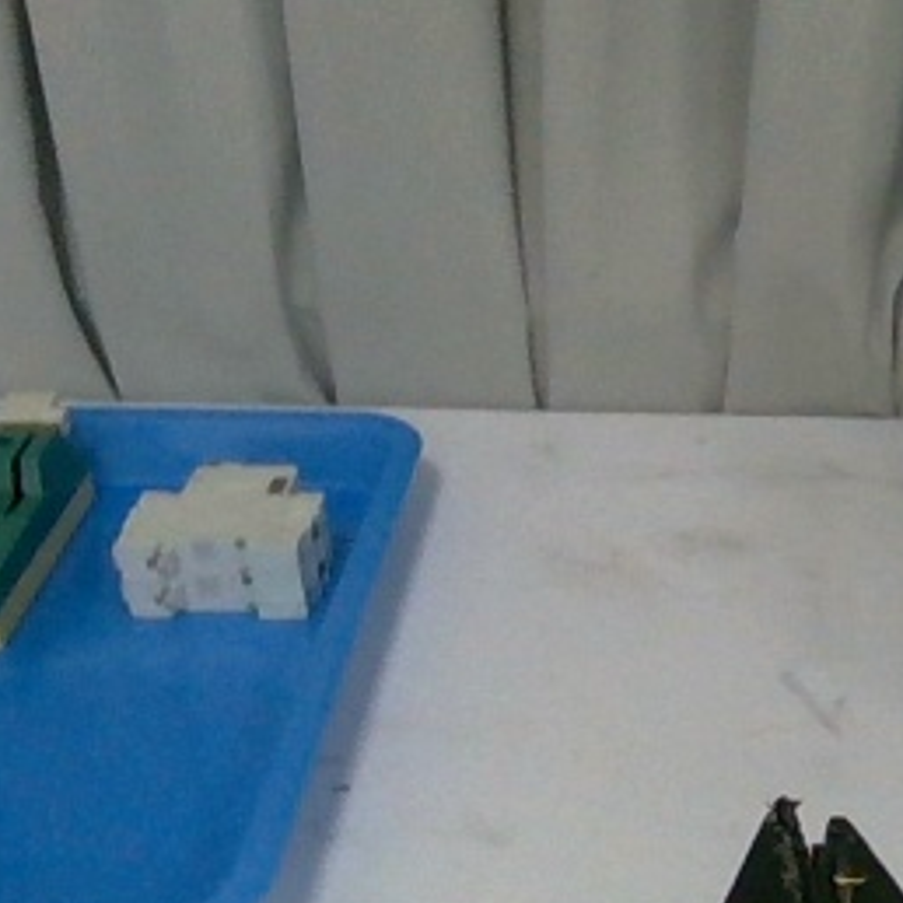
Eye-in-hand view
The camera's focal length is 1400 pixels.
Move the white blocky component near (225, 547), not the camera: which way, horizontally, gets it centred in the image?
1: right
2: left
=> 1
From what you can see, is the white blocky component near (225, 547) narrow enough to fit between fingers opened to 4.4 cm?
1: No
2: Yes
=> 1
